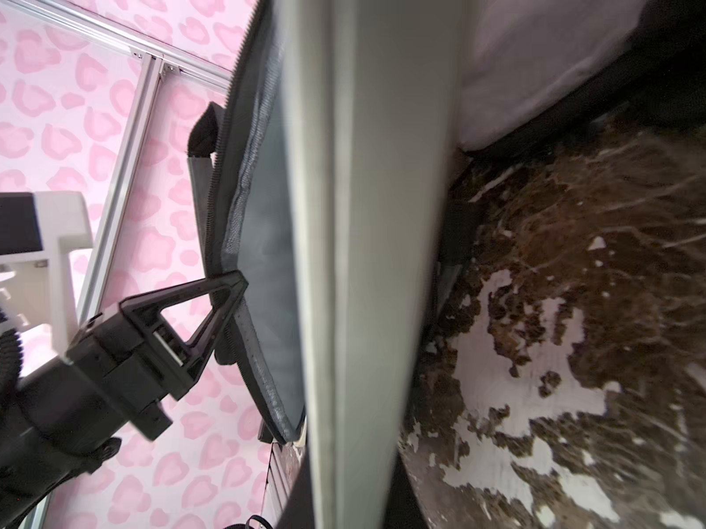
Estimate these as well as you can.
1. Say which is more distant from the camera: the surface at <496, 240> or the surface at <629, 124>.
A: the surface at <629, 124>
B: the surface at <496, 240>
B
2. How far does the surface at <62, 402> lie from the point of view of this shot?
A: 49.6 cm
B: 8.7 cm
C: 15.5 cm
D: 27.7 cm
C
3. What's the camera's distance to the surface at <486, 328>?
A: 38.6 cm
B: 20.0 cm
B
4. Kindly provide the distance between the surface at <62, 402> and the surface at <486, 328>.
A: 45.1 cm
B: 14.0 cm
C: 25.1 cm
C
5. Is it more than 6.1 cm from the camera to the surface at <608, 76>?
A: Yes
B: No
A
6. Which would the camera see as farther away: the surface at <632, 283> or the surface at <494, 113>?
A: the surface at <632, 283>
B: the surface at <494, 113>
B
